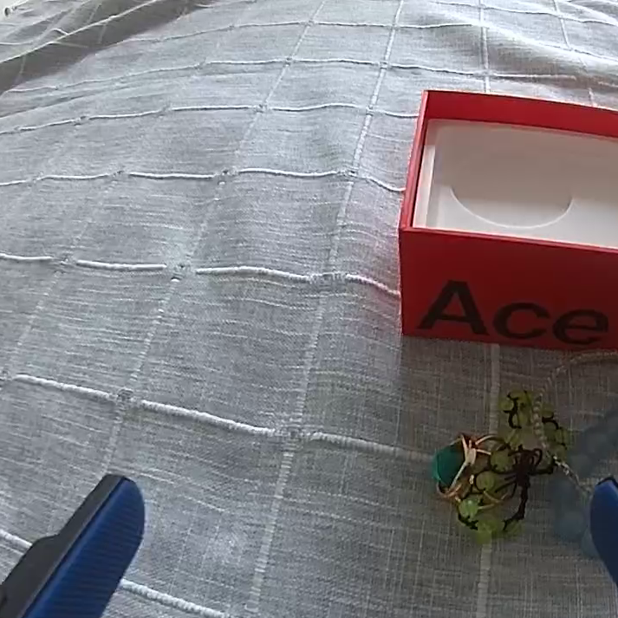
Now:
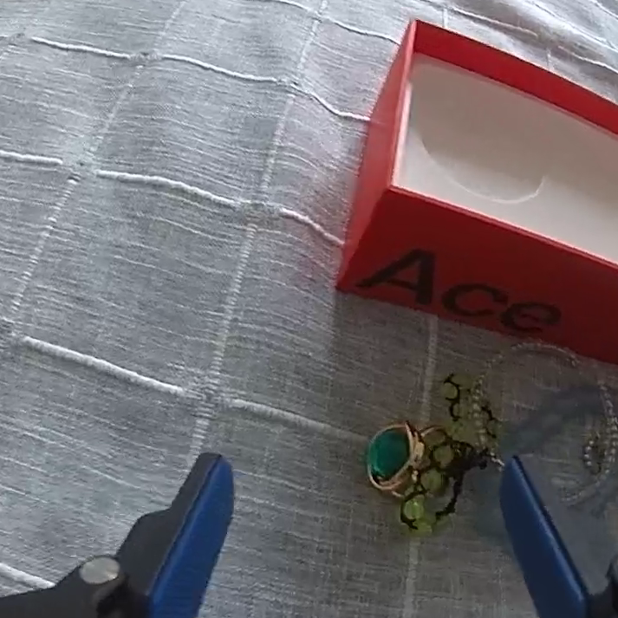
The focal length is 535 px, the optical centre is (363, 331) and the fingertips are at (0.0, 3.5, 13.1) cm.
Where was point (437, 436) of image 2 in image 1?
[494, 444]
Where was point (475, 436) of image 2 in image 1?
[535, 442]
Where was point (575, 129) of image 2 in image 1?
[605, 149]
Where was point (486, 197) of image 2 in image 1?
[515, 226]
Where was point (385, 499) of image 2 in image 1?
[455, 510]
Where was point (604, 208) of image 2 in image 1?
out of view
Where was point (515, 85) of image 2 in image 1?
[539, 124]
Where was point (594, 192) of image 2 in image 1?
out of view
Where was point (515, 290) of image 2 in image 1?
[552, 302]
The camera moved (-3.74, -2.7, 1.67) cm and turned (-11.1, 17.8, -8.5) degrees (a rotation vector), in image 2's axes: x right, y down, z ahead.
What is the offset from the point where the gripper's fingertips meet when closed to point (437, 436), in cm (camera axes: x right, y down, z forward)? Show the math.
Match in image 1: (494, 444)
Lens distortion: small
Without the rotation = (494, 444) rotated by (11.1, -17.8, 8.5) degrees = (315, 342)
Shift in x = 315 - 437 = -122 px
Pixels from centre = 315 - 363 = -48 px
Depth = (focal length · move right - pixels from centre · move ahead) / shift = (535 · (-3.74) - (-48) · 1.67) / (-122) = (-2000.9 - (-80.16)) / (-122) = -1920.74 / (-122) = 15.7 cm
Right of the camera = (x - centre x) · depth / focal length = (437 - 363) · 15.7 / 535 = 2.2 cm
Down from the camera = (y - centre y) · depth / focal length = (436 - 331) · 15.7 / 535 = 3.1 cm
From the fingertips = (right, down, depth) - fingertips = (2.2, 3.1, 15.7) - (0.0, 3.5, 13.1) = (2.2, -0.4, 2.6) cm
Between the fingers? no
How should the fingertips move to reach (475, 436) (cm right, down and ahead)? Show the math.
Match in image 1: (535, 442)
Lens distortion: small
Without the rotation = (535, 442) rotated by (11.1, -17.8, 8.5) degrees = (352, 344)
Shift in x = 352 - 475 = -123 px
Pixels from centre = 352 - 363 = -11 px
Depth = (focal length · move right - pixels from centre · move ahead) / shift = (535 · (-3.74) - (-11) · 1.67) / (-123) = (-2000.9 - (-18.37)) / (-123) = -1982.53 / (-123) = 16.1 cm
Right of the camera ≈ 3.5 cm
Down from the camera ≈ 3.3 cm
From the fingertips = (right, down, depth) - fingertips = (3.5, 3.3, 16.1) - (0.0, 3.5, 13.1) = (3.5, -0.2, 3.0) cm
Between the fingers? no
